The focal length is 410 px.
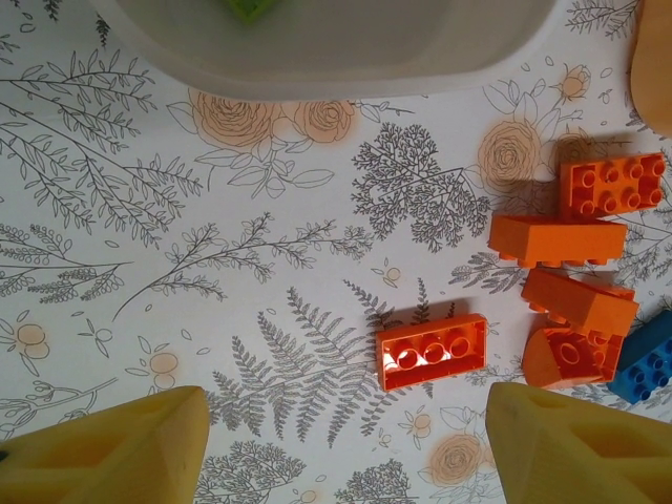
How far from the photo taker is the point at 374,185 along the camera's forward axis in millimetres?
209

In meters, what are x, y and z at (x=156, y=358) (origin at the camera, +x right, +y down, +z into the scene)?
(-0.090, 0.052, 0.200)

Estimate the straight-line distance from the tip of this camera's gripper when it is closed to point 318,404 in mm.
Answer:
147

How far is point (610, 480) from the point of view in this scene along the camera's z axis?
55mm

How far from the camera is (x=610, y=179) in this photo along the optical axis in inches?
8.73

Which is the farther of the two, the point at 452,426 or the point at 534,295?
the point at 452,426

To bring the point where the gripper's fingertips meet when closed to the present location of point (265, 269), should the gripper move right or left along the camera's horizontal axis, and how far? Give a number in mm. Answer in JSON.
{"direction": "left", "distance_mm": 39}

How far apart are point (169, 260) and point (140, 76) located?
0.265 ft

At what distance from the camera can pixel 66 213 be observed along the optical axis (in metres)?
0.175

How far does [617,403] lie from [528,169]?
198 mm

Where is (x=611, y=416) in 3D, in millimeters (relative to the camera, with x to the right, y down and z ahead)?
(48, 29, 72)

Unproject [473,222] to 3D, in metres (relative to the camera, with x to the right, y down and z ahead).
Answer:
(0.075, -0.017, 0.229)

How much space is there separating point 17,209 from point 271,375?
138 mm

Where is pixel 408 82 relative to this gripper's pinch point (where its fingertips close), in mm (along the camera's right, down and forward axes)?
(21, -90, 39)

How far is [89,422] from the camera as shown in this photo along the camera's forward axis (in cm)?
7.3

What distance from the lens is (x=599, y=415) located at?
0.072 m

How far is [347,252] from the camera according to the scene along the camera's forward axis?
8.40 inches

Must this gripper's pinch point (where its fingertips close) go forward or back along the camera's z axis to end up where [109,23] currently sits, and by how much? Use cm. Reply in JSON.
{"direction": "forward", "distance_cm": 1.7}

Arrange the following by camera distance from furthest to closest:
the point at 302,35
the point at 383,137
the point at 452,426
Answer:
the point at 452,426
the point at 383,137
the point at 302,35

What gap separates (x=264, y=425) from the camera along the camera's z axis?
0.736ft

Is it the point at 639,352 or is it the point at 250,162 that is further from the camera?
the point at 639,352

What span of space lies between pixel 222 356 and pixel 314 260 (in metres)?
0.068

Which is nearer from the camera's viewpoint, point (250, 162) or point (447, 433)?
point (250, 162)

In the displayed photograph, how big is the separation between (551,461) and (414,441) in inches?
8.16

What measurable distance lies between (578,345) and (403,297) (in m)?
0.121

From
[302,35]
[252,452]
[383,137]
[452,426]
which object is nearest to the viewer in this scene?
[302,35]

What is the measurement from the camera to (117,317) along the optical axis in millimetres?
190
